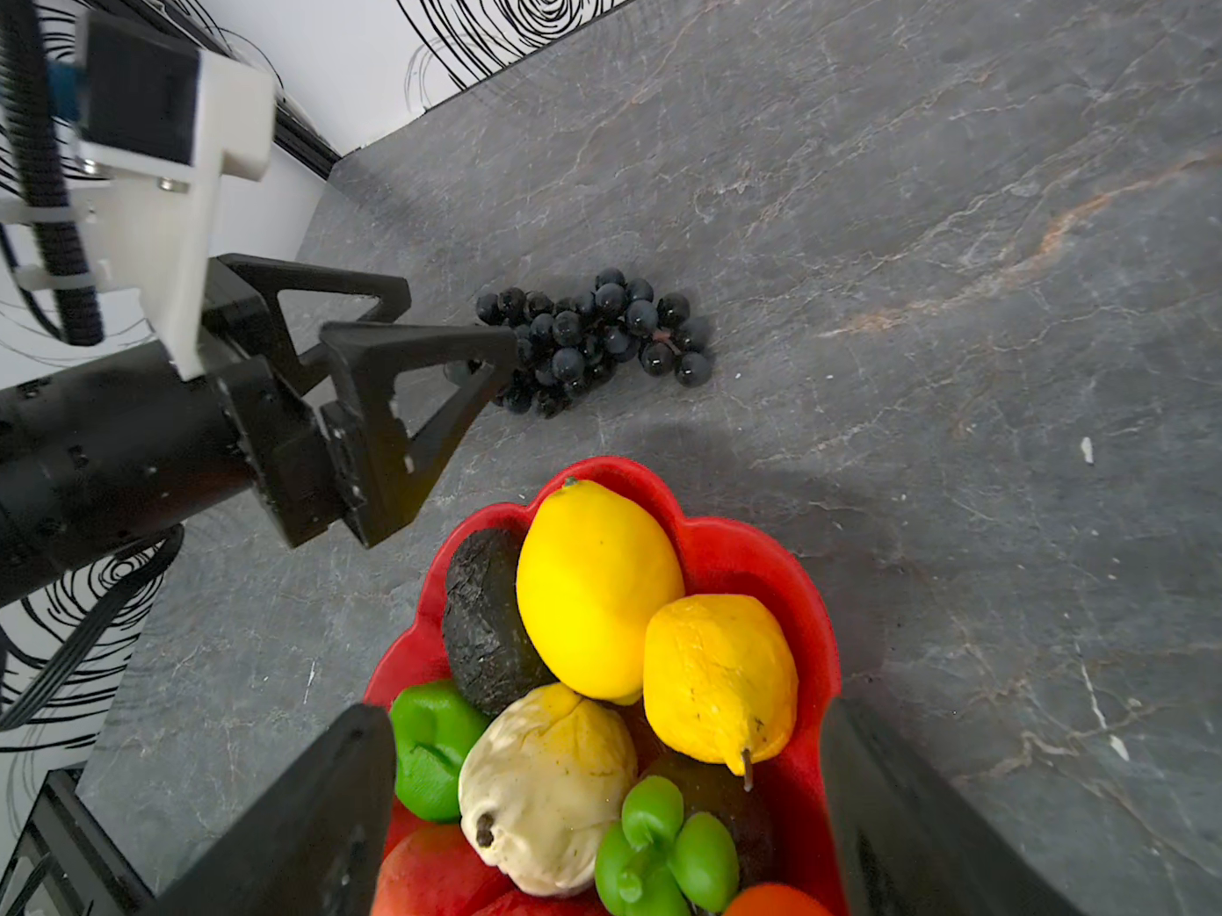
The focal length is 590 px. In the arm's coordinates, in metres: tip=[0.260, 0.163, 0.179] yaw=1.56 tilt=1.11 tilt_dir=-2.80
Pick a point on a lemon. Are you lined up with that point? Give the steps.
Lemon: pixel (596, 561)
Going straight down, the gripper lands at: (875, 754)
Offset right in the image ≈ -0.074 m
Offset up in the image ≈ 0.060 m
Image right, in the arm's axes = (cos(yaw), sin(yaw)) = (cos(1.56), sin(1.56)) = (0.011, 1.000)
Image up, in the arm's axes = (-sin(yaw), cos(yaw)) = (-1.000, 0.011)
Move = offset right × image right + offset up × image up = -0.074 × (0.011, 1.000) + 0.060 × (-1.000, 0.011) = (-0.061, -0.073) m
Goal = tip + move = (0.260, 0.163) + (-0.061, -0.073) = (0.199, 0.090) m
Distance to move = √((-0.061)² + (-0.073)²) = 0.095 m
Lined up (within 0.02 m)? 0.095 ≥ 0.02, so no
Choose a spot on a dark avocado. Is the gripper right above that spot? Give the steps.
Dark avocado: pixel (496, 664)
Going straight down, the gripper lands at: (875, 754)
Offset right in the image ≈ -0.138 m
Offset up in the image ≈ 0.032 m
Image right, in the arm's axes = (cos(yaw), sin(yaw)) = (cos(1.56), sin(1.56)) = (0.011, 1.000)
Image up, in the arm's axes = (-sin(yaw), cos(yaw)) = (-1.000, 0.011)
Move = offset right × image right + offset up × image up = -0.138 × (0.011, 1.000) + 0.032 × (-1.000, 0.011) = (-0.034, -0.138) m
Goal = tip + move = (0.260, 0.163) + (-0.034, -0.138) = (0.226, 0.025) m
Distance to move = √((-0.034)² + (-0.138)²) = 0.142 m
Lined up (within 0.02 m)? 0.142 ≥ 0.02, so no
